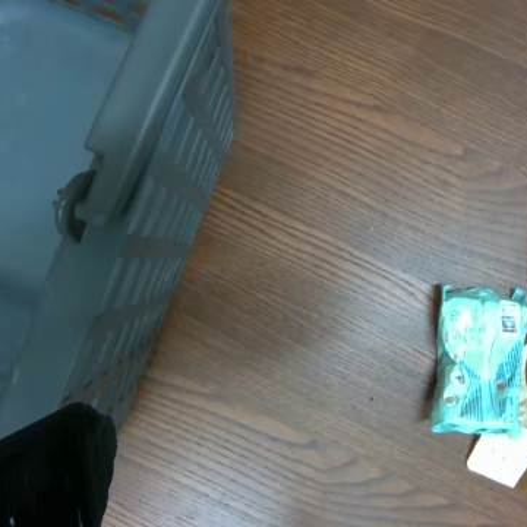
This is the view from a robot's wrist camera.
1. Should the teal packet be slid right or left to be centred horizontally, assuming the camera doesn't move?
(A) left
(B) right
(A)
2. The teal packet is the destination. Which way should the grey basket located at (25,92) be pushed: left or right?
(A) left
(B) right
(B)
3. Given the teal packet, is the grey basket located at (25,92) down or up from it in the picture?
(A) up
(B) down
(A)
